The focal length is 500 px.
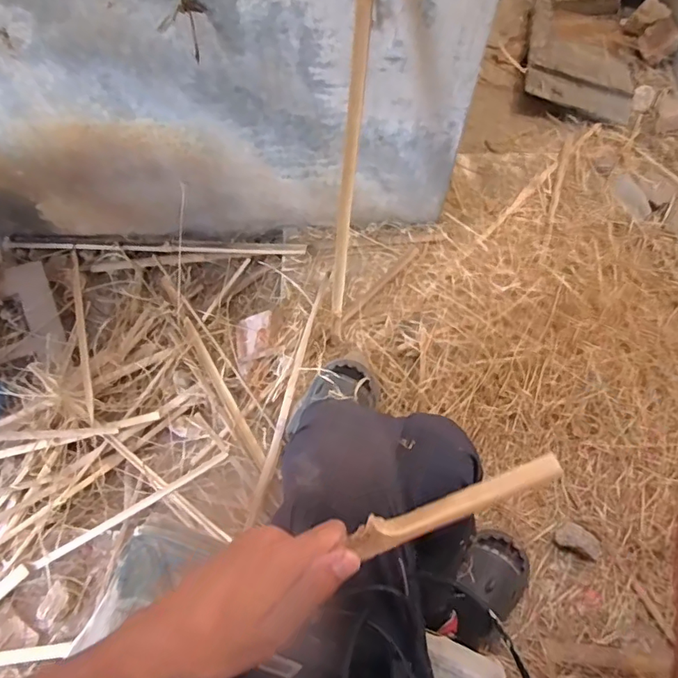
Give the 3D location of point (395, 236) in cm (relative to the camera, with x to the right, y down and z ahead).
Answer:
(13.1, -23.6, 114.3)

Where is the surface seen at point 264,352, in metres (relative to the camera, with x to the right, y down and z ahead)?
(-0.155, 0.028, 1.039)

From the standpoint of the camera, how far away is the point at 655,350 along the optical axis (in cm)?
102.5

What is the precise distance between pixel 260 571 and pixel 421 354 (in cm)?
69.2

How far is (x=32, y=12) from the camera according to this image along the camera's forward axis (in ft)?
2.271

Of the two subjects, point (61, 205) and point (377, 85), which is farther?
point (61, 205)

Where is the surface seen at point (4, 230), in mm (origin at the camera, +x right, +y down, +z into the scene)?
(-766, -248, 1138)

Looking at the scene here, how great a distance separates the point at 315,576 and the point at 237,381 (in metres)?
0.760

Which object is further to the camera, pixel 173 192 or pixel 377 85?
pixel 173 192

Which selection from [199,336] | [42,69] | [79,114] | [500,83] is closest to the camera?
[42,69]

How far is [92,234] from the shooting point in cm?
117.7

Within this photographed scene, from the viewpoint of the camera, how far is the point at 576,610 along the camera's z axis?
86.3 centimetres

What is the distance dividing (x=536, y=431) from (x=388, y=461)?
0.598 m

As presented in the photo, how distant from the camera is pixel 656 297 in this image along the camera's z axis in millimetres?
1075

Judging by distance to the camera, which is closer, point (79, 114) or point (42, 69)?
point (42, 69)

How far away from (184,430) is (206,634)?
0.735m

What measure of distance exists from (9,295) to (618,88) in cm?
157.4

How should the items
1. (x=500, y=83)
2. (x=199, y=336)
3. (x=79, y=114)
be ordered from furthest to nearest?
1. (x=500, y=83)
2. (x=199, y=336)
3. (x=79, y=114)

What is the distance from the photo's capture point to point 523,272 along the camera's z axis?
3.521 ft

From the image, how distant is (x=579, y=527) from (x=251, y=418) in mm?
637

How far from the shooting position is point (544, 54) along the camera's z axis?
133.2 cm

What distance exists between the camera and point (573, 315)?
1.039m

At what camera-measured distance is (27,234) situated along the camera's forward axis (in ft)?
3.728
